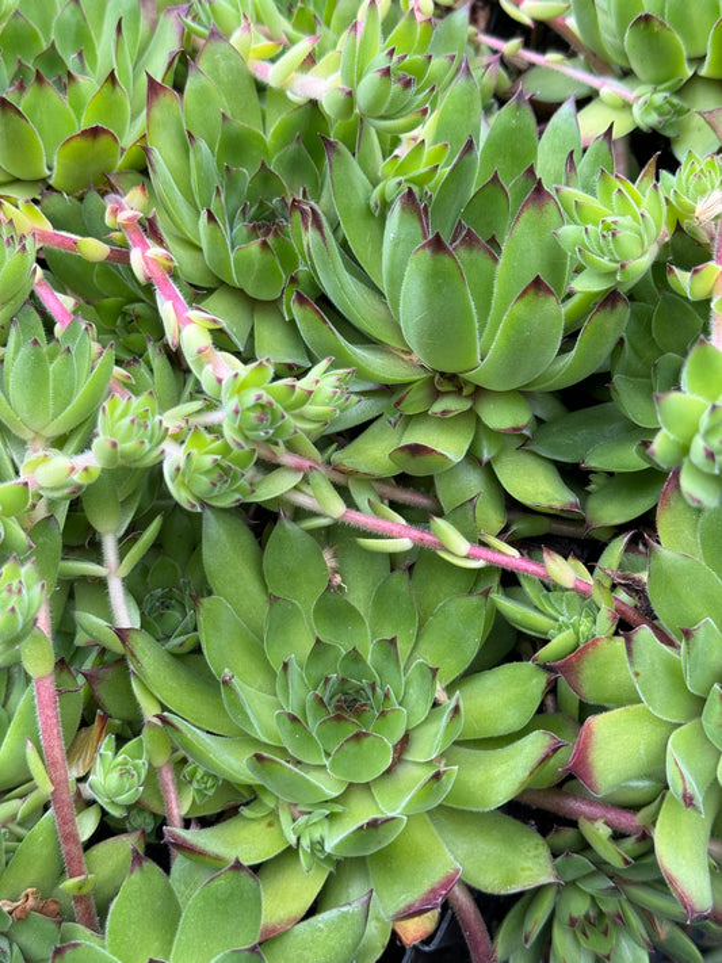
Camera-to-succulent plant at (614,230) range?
247 millimeters
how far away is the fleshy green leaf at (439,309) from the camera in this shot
256 millimeters
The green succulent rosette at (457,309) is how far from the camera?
256 millimeters
